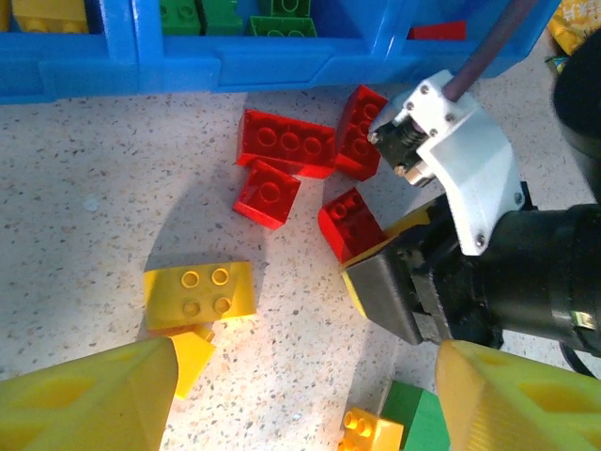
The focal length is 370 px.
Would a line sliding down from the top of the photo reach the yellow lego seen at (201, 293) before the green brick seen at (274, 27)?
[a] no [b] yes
a
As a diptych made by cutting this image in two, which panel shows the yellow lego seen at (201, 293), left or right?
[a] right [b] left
b
